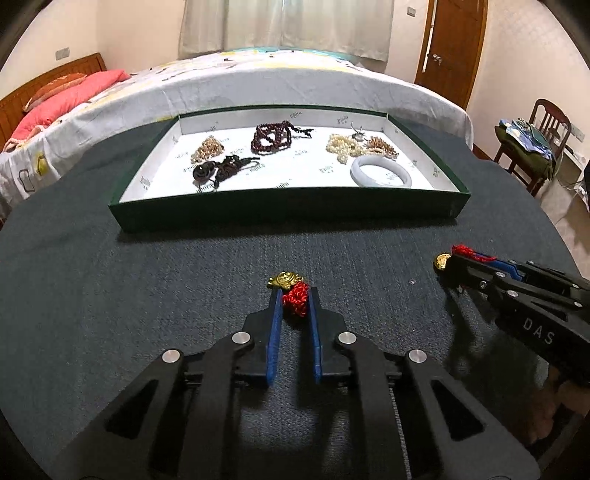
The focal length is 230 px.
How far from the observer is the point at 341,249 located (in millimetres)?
165

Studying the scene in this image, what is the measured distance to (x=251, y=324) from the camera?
0.288 ft

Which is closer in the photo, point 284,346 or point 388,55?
point 284,346

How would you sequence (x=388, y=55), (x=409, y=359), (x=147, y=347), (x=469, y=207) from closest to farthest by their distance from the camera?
(x=409, y=359), (x=147, y=347), (x=469, y=207), (x=388, y=55)

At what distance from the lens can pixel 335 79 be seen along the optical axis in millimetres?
407

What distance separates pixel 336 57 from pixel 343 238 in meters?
1.854

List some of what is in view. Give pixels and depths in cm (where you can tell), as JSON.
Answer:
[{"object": "gold charm", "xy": [283, 280], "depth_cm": 13.9}, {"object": "white bangle", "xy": [381, 171]}, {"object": "red knotted cord", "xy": [296, 300]}, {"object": "wooden chair", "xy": [533, 180]}, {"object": "green tray", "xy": [287, 208], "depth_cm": 16.3}, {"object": "door", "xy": [454, 44]}]

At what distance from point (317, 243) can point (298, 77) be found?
41.9 cm

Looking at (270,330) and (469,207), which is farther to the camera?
(469,207)

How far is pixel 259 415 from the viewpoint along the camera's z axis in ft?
0.293

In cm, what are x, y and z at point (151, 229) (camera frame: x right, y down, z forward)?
(-11.7, -0.7, 15.9)

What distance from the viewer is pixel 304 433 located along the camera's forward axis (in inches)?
3.31

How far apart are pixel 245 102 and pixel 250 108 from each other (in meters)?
0.176

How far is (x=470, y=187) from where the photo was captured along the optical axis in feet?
0.835

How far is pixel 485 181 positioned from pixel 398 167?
0.211m

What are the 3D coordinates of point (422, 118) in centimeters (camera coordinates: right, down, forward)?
(33.3, -31.2, 46.6)

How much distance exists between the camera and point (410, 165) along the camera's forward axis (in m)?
0.259

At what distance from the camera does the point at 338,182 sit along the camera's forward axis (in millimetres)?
218
